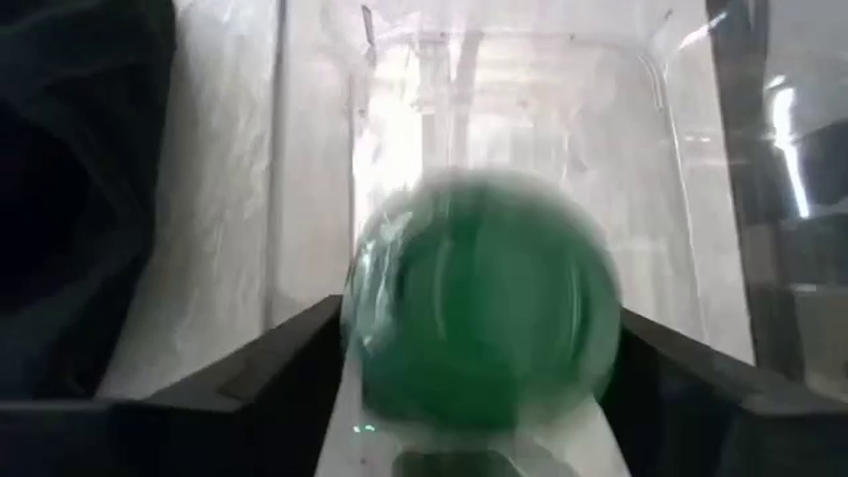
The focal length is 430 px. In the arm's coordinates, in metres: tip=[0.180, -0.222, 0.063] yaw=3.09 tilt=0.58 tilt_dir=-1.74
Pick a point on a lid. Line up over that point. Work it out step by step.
Lid: at (484, 305)
Where the gripper would land: (466, 317)
Gap right in the image ≈ -0.001 m
Gap up in the image ≈ 0.001 m
Image right, in the arm's axes = (cos(yaw), sin(yaw)) = (cos(3.09), sin(3.09)) = (-0.999, 0.052)
Image up, in the arm's axes = (-sin(yaw), cos(yaw)) = (-0.052, -0.999)
Move = gap right × image right + gap up × image up = -0.001 × (-0.999, 0.052) + 0.001 × (-0.052, -0.999) = (0.001, -0.001) m
New position = tip + move = (0.180, -0.222) + (0.001, -0.001) = (0.181, -0.223) m
Length of the move = √(0.001² + (-0.001)²) = 0.001 m
Lined up to begin with (within 0.02 m)? 0.001 < 0.02, so yes
